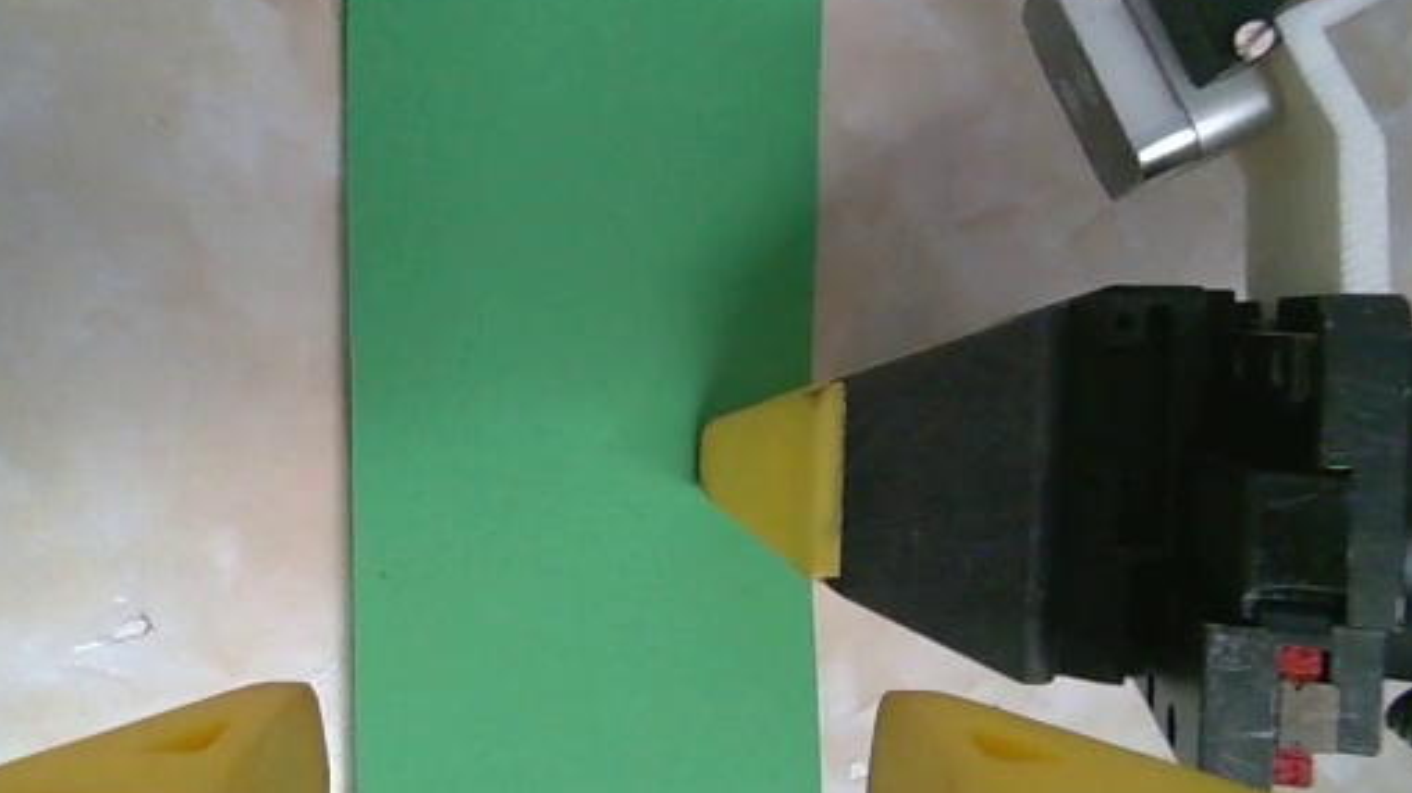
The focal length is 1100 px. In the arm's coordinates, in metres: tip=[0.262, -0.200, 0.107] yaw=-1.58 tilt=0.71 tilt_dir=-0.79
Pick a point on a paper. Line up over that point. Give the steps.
Paper: at (567, 364)
Spot straight below the gripper: (288, 570)
Error right in the image ≈ 0.050 m
Error up in the image ≈ 0.033 m
Image right, in the arm's axes = (cos(yaw), sin(yaw)) = (cos(-1.58), sin(-1.58)) = (-0.009, -1.000)
Image up, in the arm's axes = (-sin(yaw), cos(yaw)) = (1.000, -0.009)
Move = error right · image right + error up · image up = 0.050 · (-0.009, -1.000) + 0.033 · (1.000, -0.009) = (0.033, -0.050) m
Goal = tip + move = (0.262, -0.200) + (0.033, -0.050) = (0.295, -0.250) m
Length of the move = √(0.033² + (-0.050)²) = 0.060 m
Already lined up (within 0.02 m)? 0.060 ≥ 0.02, so no
